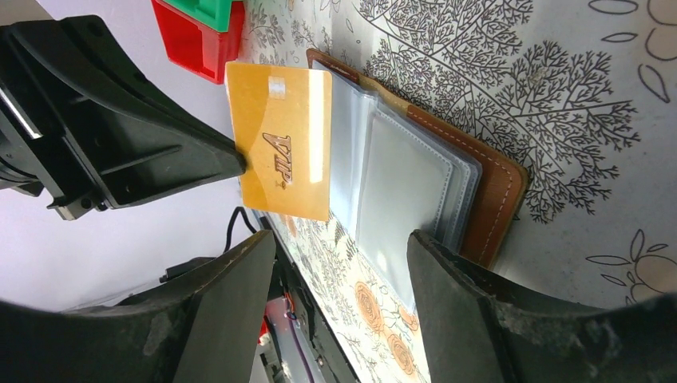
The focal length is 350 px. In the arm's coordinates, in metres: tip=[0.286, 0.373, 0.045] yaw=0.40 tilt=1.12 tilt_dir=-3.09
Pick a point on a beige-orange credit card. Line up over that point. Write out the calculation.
Beige-orange credit card: pixel (279, 151)
Where the gripper would land: (399, 218)
Gap right in the image ~ -0.060 m
Gap up in the image ~ 0.017 m
Image right, in the arm's axes = (cos(yaw), sin(yaw)) = (cos(0.40), sin(0.40)) = (0.921, 0.389)
Image up, in the arm's axes = (-sin(yaw), cos(yaw)) = (-0.389, 0.921)
Move = gap right * image right + gap up * image up = -0.060 * (0.921, 0.389) + 0.017 * (-0.389, 0.921) = (-0.062, -0.008) m
New position = tip + move = (0.286, 0.373) + (-0.062, -0.008) = (0.224, 0.365) m
Length of the move = sqrt((-0.062)**2 + (-0.008)**2) = 0.063 m
Lined up already (within 0.02 m)? 0.063 >= 0.02, so no
